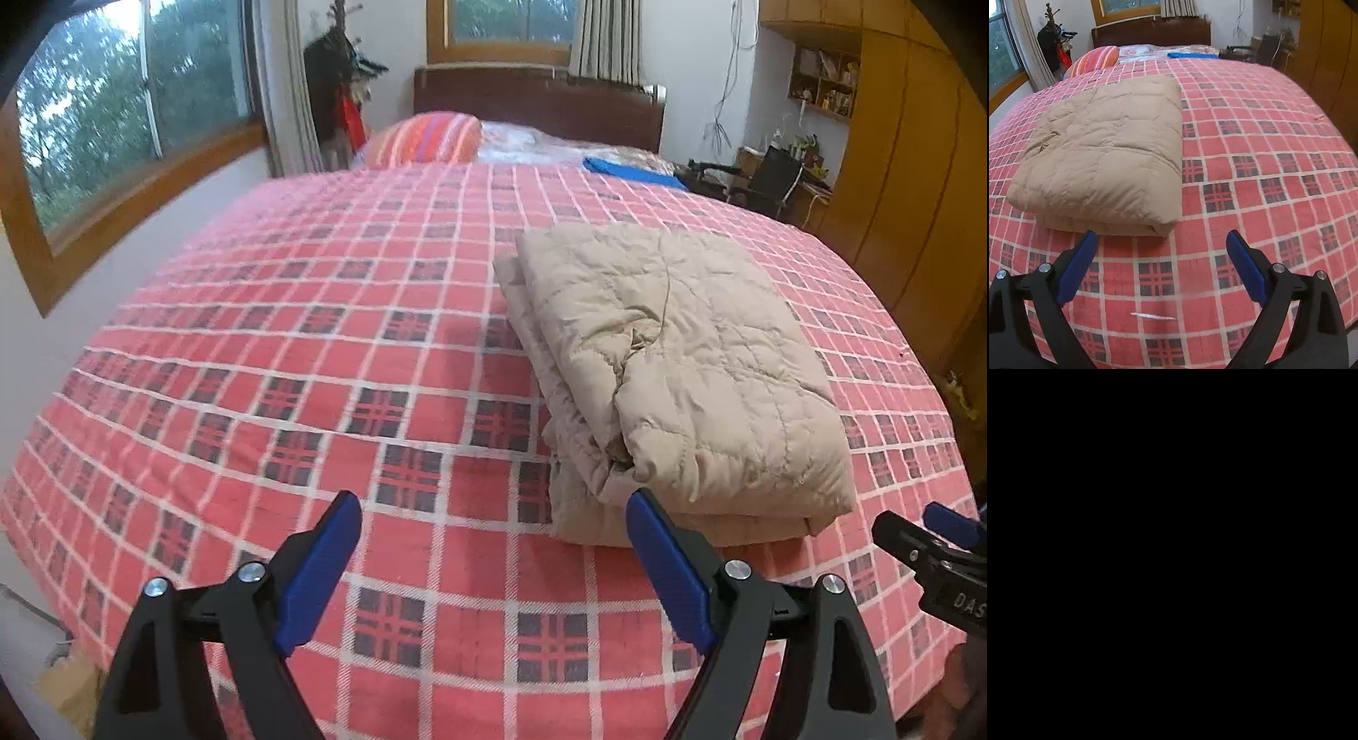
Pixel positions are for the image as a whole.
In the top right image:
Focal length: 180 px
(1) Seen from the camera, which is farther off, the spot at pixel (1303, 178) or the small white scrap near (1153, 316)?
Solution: In this photo, of the spot at pixel (1303, 178) and the small white scrap near (1153, 316), the more distant one is the spot at pixel (1303, 178).
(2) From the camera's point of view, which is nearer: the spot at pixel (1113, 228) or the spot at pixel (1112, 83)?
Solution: The nearer to the camera, of the spot at pixel (1113, 228) and the spot at pixel (1112, 83), is the spot at pixel (1113, 228).
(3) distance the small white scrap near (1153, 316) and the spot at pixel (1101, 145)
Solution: The spot at pixel (1101, 145) lies at a distance from the small white scrap near (1153, 316) of about 20.3cm.
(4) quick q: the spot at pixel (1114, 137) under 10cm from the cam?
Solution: Nope.
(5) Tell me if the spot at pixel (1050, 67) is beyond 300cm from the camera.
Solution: Nope.
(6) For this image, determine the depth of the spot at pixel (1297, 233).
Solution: In camera coordinates, the spot at pixel (1297, 233) has a depth of 18.2cm.
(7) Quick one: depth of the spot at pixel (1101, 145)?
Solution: The distance from the camera to the spot at pixel (1101, 145) is 17.4cm.
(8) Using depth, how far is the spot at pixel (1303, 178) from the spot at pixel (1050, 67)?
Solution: The distance of the spot at pixel (1303, 178) from the spot at pixel (1050, 67) is about 236.7cm.
